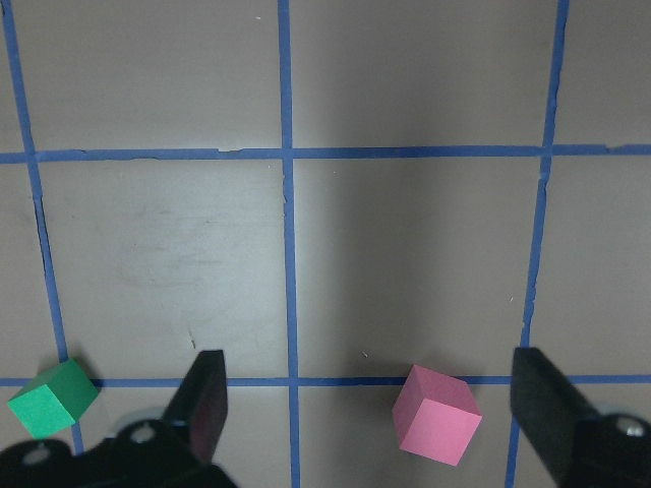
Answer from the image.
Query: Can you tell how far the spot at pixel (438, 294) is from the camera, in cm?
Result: 46.9 cm.
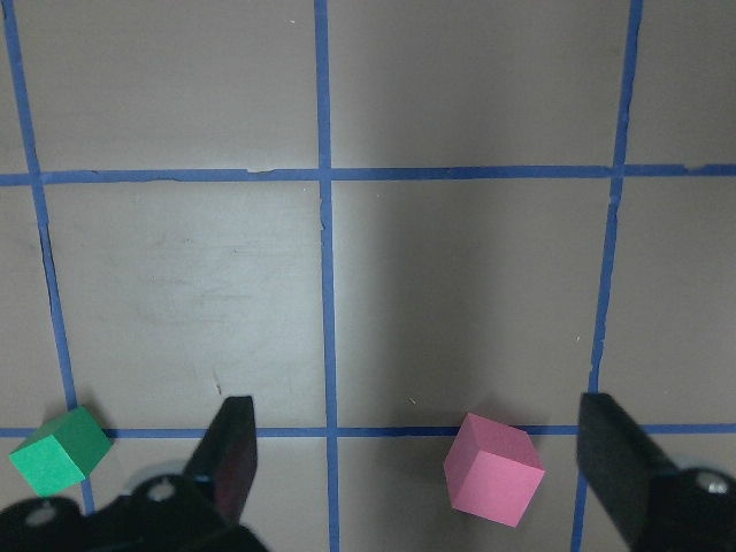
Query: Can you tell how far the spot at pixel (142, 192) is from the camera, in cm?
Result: 43.7 cm.
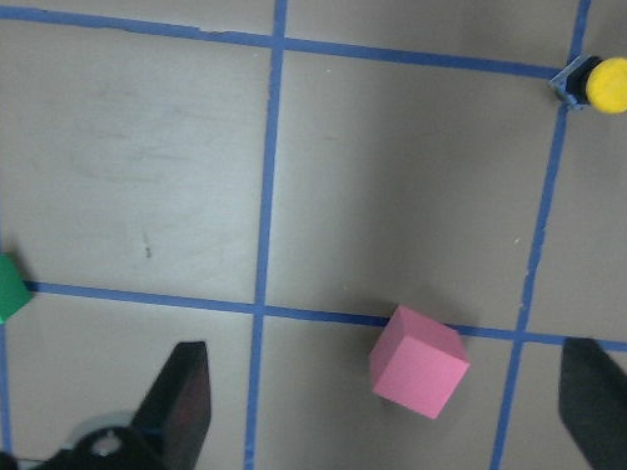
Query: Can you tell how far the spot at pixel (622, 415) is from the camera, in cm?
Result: 11.0 cm.
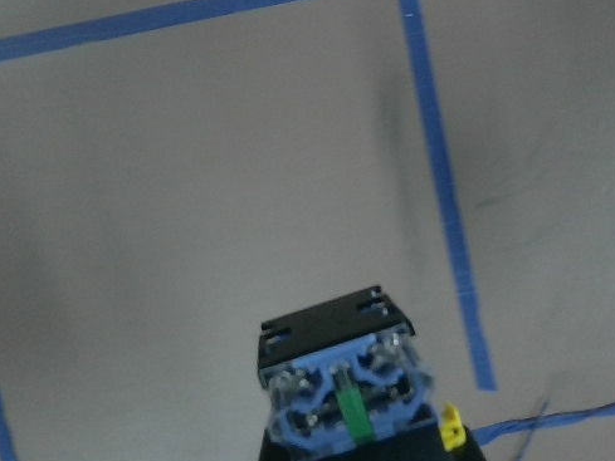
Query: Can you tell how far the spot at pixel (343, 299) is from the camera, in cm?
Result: 15.2 cm.
